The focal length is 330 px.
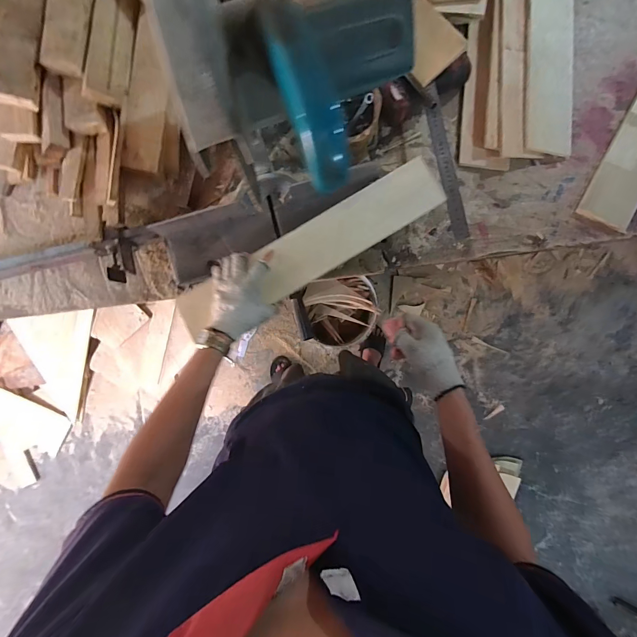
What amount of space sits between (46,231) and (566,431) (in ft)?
5.96

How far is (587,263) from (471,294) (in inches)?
18.46

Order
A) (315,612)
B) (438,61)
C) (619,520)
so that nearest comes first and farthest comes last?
(315,612)
(438,61)
(619,520)

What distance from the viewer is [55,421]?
145.4 cm

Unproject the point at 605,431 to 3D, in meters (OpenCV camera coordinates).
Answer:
(1.122, 0.443, 1.299)

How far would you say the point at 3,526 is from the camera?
1460 millimetres

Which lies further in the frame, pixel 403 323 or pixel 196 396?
pixel 403 323

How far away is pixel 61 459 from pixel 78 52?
158.0cm

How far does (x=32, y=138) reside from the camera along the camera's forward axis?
0.64m

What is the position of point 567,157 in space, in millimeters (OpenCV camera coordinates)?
(515, -332, 687)

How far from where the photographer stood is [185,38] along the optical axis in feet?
0.88

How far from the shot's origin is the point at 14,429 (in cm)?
146.6

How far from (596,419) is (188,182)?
5.382 feet

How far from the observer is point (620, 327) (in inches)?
52.54

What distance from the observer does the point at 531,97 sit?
67.8 centimetres

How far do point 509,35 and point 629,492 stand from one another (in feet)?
5.26

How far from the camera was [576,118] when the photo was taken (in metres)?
0.69

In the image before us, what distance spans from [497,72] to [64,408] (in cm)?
187.8

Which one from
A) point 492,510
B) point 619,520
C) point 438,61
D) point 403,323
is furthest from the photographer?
point 619,520

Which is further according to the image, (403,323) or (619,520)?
(619,520)

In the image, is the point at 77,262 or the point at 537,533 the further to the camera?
the point at 537,533

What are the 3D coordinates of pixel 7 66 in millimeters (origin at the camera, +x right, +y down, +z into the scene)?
(-516, -418, 551)

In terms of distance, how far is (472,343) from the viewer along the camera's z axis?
1.40 meters
